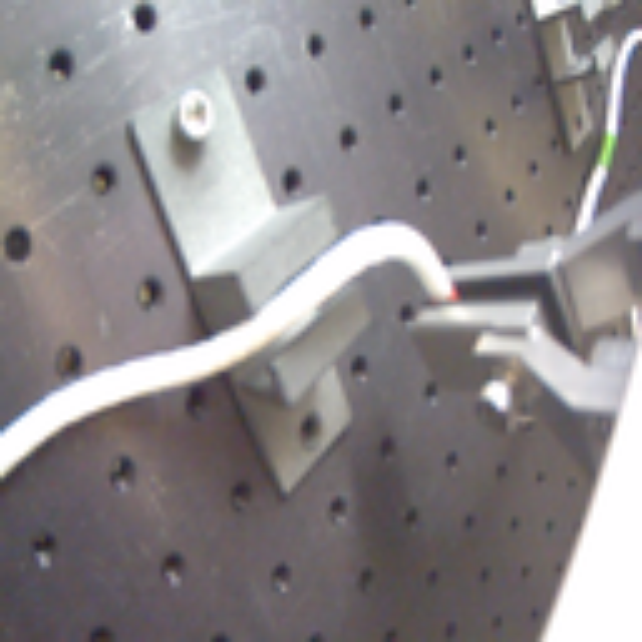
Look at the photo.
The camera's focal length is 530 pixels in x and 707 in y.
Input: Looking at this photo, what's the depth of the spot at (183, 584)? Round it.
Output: 13 centimetres.
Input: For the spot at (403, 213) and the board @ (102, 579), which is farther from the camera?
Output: The spot at (403, 213).
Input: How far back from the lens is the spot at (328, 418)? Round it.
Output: 15 centimetres.
